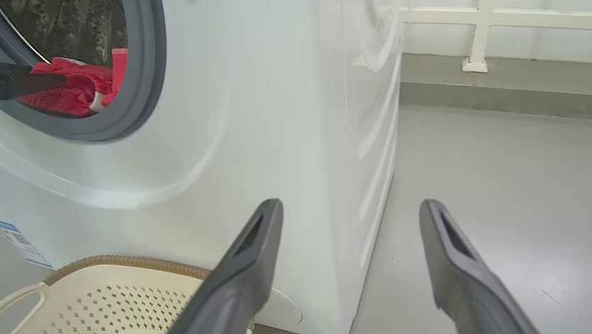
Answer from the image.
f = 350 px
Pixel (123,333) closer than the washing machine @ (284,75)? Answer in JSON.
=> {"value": false}
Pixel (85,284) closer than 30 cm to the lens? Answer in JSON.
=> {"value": false}
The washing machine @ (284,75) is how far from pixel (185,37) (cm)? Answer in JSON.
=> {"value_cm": 8.9}
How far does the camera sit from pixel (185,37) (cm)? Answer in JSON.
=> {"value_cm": 26.5}
